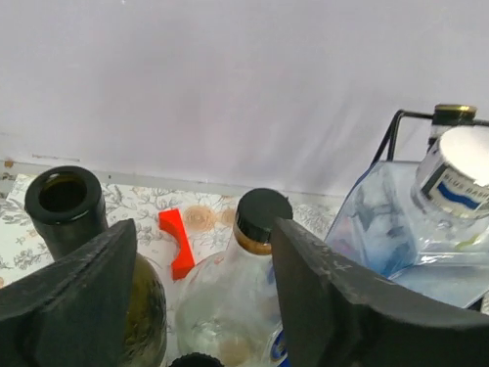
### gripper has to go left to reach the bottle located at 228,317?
no

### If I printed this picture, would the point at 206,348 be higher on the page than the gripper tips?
no

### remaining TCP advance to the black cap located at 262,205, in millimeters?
43

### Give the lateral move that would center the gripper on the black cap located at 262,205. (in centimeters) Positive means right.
+2.9

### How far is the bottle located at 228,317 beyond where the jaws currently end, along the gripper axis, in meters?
0.019

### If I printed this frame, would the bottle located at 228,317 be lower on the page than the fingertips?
yes

